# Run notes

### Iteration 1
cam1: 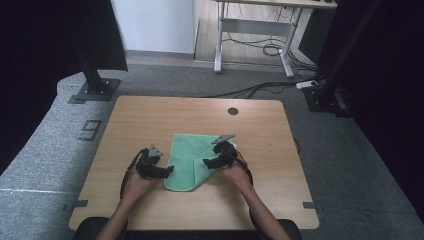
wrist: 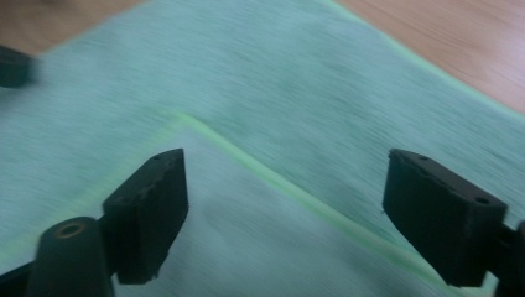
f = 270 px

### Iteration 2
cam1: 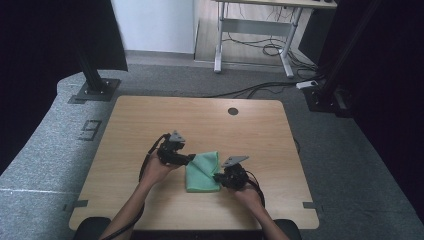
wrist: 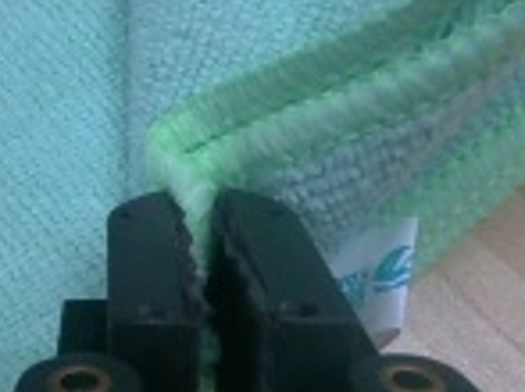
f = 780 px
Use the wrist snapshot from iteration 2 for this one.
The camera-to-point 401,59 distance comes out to 99 mm.
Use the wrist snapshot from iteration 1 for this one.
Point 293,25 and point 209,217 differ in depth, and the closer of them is point 209,217.
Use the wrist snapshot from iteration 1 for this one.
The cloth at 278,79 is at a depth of 154 mm.
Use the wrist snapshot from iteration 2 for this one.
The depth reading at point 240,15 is 103 mm.
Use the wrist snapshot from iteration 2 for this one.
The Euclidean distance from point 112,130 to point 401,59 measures 40 mm.
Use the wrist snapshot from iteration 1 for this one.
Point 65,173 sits 133 mm from the camera.
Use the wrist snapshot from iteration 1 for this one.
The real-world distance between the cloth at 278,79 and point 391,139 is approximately 68 mm.
